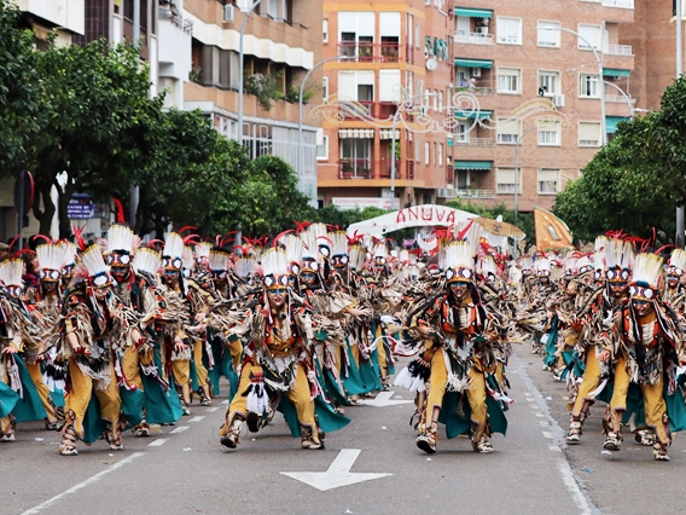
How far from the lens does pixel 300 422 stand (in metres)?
17.0

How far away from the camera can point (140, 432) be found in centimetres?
1839

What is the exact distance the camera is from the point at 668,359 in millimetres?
16903

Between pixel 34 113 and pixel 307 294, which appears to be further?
pixel 34 113

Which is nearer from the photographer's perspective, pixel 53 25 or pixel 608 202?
pixel 53 25

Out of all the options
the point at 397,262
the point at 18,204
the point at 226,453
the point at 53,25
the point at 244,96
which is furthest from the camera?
the point at 244,96

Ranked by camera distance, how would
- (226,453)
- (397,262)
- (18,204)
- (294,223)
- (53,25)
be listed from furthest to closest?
(294,223)
(53,25)
(397,262)
(18,204)
(226,453)

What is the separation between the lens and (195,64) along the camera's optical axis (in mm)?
63128

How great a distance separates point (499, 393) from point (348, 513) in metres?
4.56

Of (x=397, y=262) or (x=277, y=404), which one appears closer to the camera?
(x=277, y=404)

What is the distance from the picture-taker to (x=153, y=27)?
179 feet

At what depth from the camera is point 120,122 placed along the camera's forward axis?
34394mm

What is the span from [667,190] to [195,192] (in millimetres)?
11673

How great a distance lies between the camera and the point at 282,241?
63.3 feet

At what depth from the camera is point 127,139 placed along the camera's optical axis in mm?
35451

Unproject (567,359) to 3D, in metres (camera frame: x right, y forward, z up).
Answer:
(3.62, 27.83, -1.65)

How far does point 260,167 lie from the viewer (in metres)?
53.3

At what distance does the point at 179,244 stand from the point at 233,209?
21.9 meters

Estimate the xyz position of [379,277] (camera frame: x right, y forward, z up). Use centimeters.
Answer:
(57, 2649, -31)

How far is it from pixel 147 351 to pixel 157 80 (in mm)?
39083

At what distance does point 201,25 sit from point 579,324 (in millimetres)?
43338

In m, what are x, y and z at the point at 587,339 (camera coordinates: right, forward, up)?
(2.56, 17.98, -0.85)

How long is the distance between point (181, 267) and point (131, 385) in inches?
221
